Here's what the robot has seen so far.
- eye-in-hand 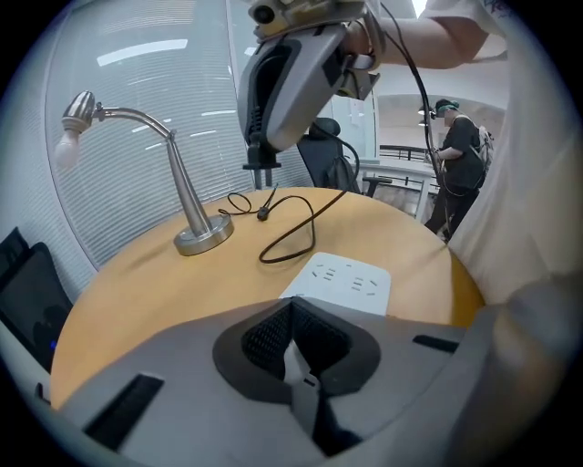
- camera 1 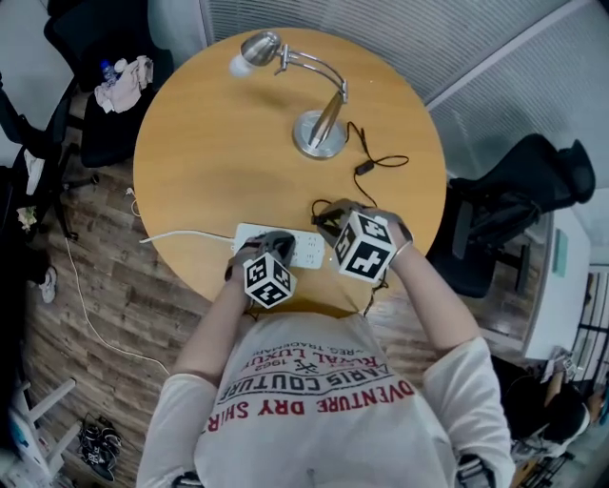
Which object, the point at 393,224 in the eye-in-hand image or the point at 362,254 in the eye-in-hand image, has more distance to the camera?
the point at 393,224 in the eye-in-hand image

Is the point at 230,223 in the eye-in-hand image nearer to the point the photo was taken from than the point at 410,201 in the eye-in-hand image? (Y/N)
Y

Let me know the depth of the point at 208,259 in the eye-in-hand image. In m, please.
0.22 m

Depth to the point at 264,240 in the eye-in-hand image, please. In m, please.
0.25 m

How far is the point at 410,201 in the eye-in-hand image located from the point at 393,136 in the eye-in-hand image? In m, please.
1.60 m

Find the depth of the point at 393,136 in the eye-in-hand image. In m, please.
2.26 m

